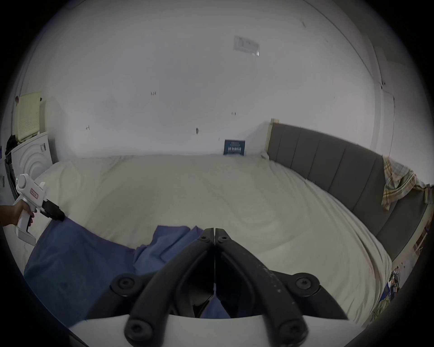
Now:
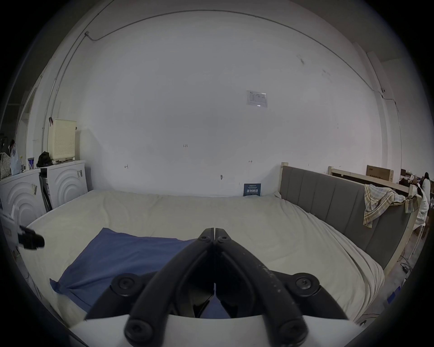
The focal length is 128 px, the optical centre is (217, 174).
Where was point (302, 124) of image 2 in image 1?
[297, 82]
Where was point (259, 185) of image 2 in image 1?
[243, 143]
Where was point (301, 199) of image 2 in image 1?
[295, 163]
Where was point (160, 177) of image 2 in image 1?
[124, 135]
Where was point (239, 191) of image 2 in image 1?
[218, 149]
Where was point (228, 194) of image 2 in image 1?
[205, 153]
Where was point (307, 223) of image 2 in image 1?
[307, 192]
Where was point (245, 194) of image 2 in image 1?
[225, 153]
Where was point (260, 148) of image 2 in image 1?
[246, 100]
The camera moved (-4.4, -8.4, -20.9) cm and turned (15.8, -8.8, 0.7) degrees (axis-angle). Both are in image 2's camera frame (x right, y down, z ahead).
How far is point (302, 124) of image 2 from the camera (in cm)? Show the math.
Match in image 1: (297, 82)
Lens distortion: too large to triangulate
Depth ≈ 116.3 cm
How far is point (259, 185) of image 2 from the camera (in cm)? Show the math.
Match in image 1: (243, 143)
Lens distortion: small
Without the rotation = (243, 143) rotated by (-15.8, 8.8, -0.7) degrees = (263, 178)
Shift in y = 178 − 185 = -7 px, too small to triangulate
Depth ≈ 122.8 cm
